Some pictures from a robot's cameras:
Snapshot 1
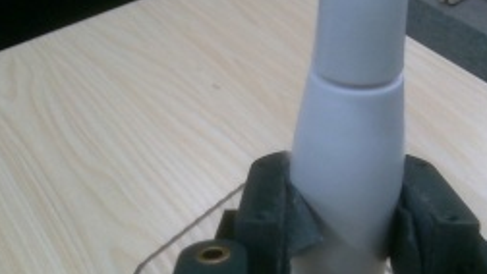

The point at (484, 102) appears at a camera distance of 14.2 inches.
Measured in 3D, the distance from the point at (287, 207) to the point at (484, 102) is 13.9 inches.
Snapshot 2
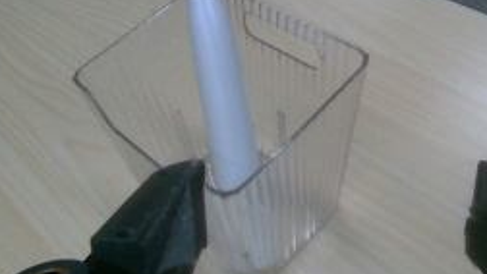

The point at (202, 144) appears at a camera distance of 11.2 inches.
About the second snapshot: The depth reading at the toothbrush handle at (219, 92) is 8.4 inches.
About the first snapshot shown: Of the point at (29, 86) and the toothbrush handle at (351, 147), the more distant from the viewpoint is the point at (29, 86).
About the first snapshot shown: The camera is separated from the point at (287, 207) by 3.2 inches.
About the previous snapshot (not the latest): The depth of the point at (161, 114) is 15.1 inches.
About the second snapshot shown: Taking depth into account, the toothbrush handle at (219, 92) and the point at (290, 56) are 1.6 inches apart.
